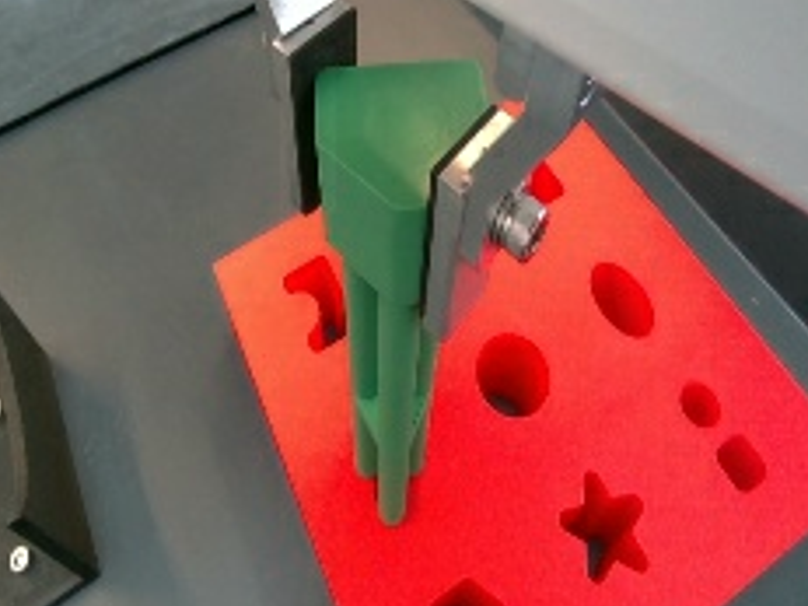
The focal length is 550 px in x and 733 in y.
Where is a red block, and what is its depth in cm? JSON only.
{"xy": [617, 453], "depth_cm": 24.5}
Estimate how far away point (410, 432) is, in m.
0.18
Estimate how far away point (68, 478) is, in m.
0.29
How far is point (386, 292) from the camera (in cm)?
13.7
